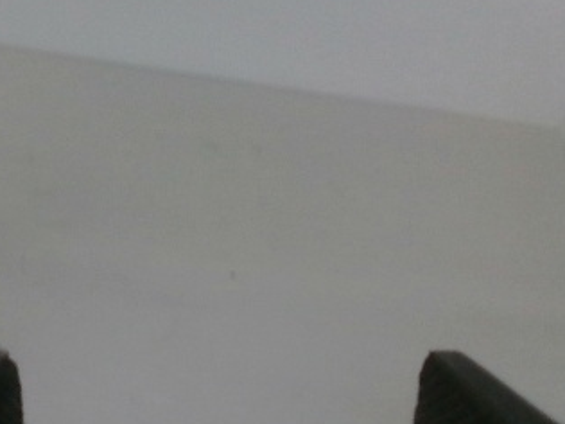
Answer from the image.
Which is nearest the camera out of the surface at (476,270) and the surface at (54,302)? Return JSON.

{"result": "surface at (54,302)"}

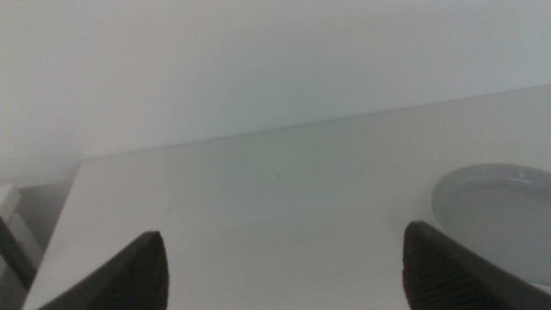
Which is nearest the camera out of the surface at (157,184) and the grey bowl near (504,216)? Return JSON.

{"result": "grey bowl near (504,216)"}

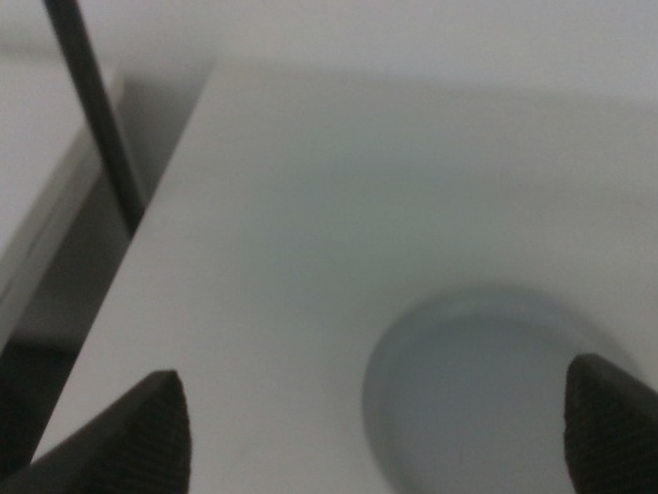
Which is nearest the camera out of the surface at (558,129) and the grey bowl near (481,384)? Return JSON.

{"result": "grey bowl near (481,384)"}

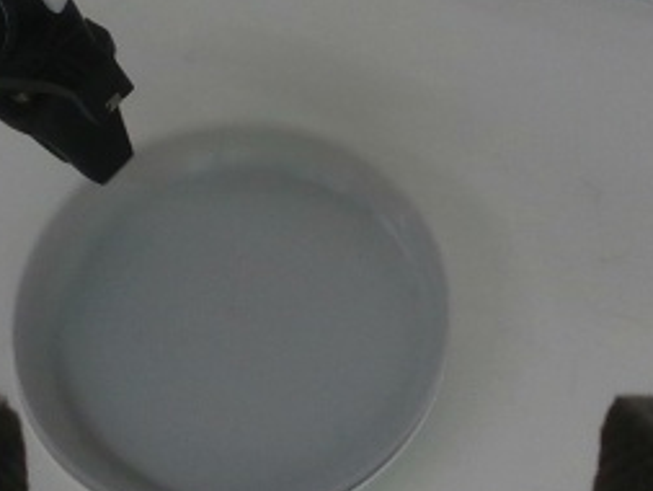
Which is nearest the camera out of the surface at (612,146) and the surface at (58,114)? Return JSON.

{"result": "surface at (58,114)"}

